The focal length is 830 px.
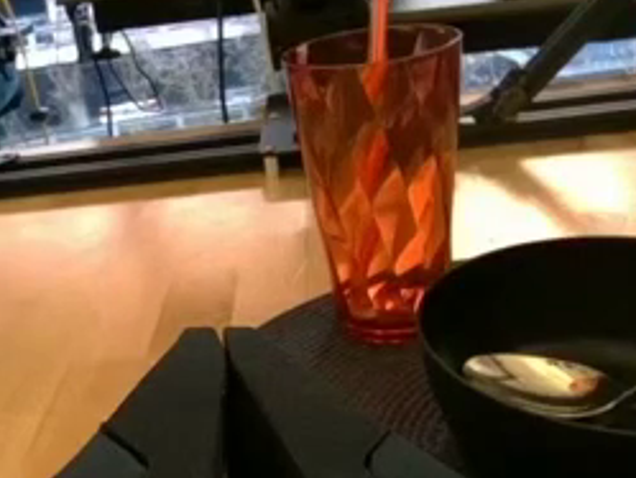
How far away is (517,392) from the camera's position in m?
0.378

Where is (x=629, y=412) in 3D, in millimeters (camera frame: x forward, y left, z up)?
(359, -120, -69)

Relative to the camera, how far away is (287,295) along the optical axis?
0.525 m

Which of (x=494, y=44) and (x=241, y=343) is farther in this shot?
(x=494, y=44)

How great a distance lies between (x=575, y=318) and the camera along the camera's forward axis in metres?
0.413

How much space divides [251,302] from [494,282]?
16.5cm

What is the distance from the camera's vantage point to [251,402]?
84 mm

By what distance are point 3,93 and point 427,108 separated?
8.107 ft

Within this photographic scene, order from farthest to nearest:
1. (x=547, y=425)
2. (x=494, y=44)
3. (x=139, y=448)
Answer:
(x=494, y=44) > (x=547, y=425) > (x=139, y=448)

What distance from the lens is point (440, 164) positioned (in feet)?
1.411

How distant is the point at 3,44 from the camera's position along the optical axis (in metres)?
2.294

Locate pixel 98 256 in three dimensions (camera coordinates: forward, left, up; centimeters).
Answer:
(60.3, 16.5, -1.4)

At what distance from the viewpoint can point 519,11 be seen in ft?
3.232

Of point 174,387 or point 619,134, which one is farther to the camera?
point 619,134

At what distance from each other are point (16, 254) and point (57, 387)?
8.47 inches

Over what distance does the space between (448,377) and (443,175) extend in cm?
13.8

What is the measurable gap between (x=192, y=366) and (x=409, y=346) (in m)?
0.372

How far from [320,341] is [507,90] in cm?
35.2

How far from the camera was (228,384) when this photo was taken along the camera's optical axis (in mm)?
87

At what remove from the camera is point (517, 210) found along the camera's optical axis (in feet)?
2.017

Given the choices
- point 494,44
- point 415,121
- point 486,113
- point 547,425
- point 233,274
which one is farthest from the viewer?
point 494,44

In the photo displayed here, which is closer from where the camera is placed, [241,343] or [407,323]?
[241,343]

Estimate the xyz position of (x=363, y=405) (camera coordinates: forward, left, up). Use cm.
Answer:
(40.8, -2.0, -7.9)
